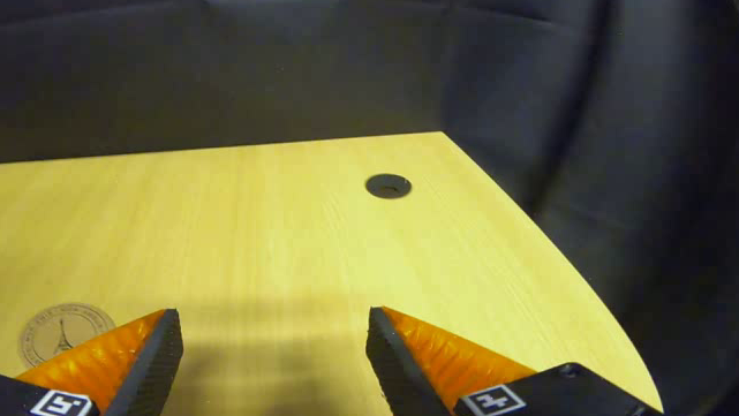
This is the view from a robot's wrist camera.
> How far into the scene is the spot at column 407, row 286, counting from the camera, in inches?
11.9 in or so.
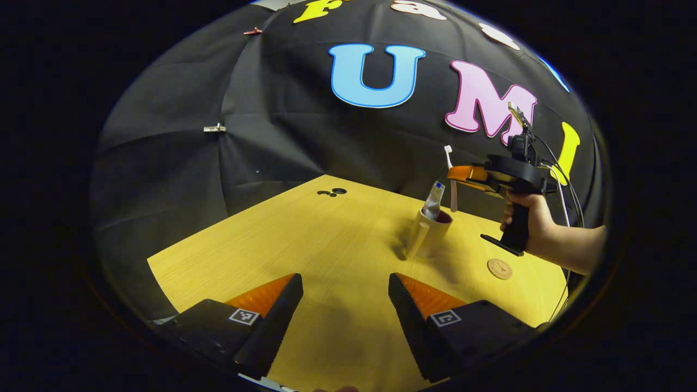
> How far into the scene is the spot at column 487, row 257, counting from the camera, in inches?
12.2 in or so.
